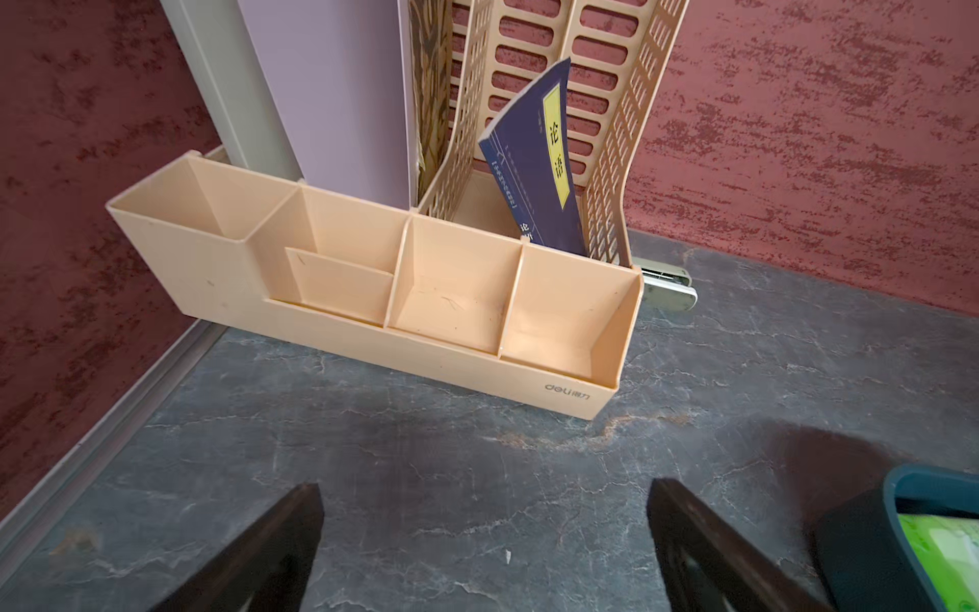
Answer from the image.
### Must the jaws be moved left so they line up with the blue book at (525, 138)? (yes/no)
No.

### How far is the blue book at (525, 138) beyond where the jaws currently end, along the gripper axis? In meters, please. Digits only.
0.200

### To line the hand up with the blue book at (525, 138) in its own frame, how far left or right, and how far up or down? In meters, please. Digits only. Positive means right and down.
(0.028, -0.075)

